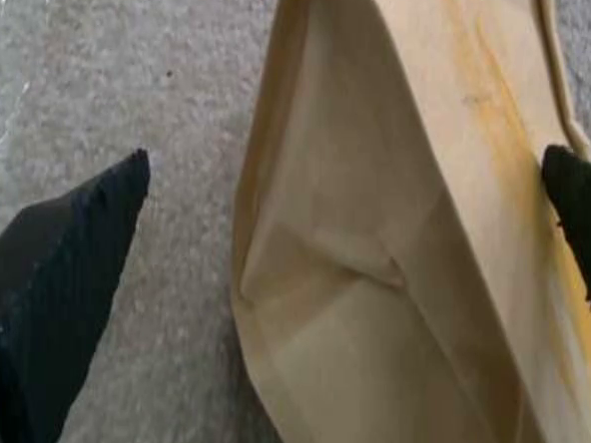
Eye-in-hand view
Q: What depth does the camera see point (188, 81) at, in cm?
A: 17.8 centimeters
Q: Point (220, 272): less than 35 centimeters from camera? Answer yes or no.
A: Yes
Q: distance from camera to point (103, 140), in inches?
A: 6.6 inches
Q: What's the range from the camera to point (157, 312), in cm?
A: 15.5 centimeters
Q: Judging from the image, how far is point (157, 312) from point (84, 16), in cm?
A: 9.0 centimeters
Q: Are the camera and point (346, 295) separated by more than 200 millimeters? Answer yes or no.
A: No
